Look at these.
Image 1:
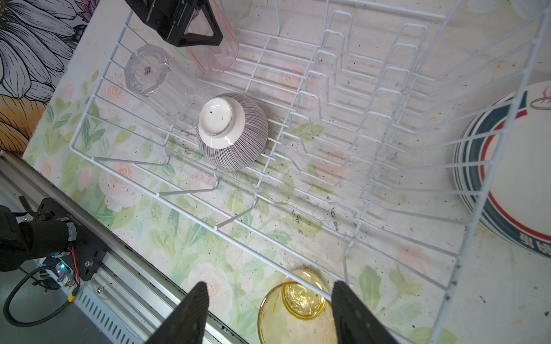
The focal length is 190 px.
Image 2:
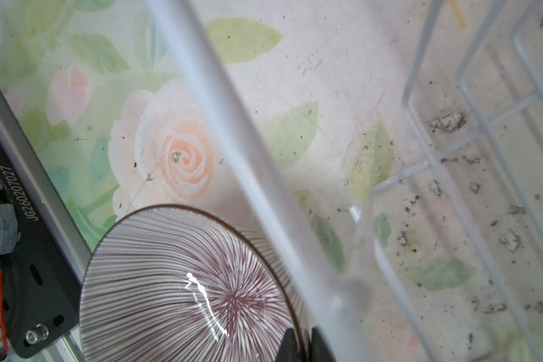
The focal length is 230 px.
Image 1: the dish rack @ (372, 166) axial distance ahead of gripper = 7.5 inches.
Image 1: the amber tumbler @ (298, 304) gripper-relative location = 1.7 inches to the right, then 7.2 inches down, then 4.4 inches forward.
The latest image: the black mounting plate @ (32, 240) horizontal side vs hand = Left.
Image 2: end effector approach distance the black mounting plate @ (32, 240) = 3.1 inches.
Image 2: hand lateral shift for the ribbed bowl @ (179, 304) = 2.7 inches to the left.
